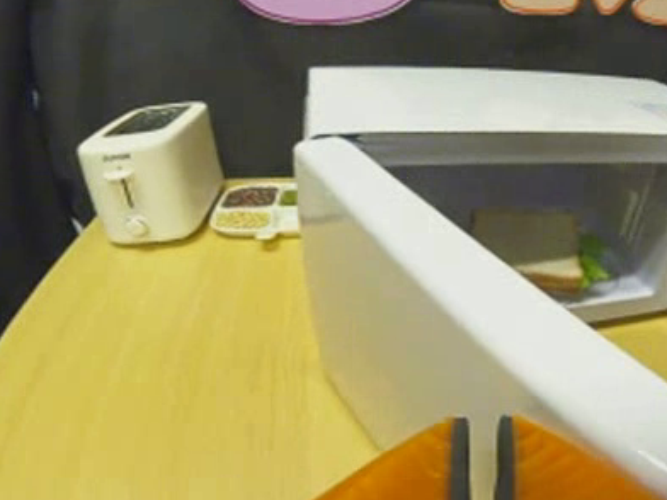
- Straight-line distance, the spot at <507, 249> to the open microwave door located at <575, 371>? No need to be exact.
- About 330 millimetres
- depth from camera for the open microwave door located at <575, 371>
No need to be exact.
- About 135 millimetres
- quick q: the spot at <507, 249> farther from cam than the spot at <89, 204>? Yes or no?
- No
- the camera and the spot at <611, 68> more than 1000 millimetres apart? Yes or no?
- No
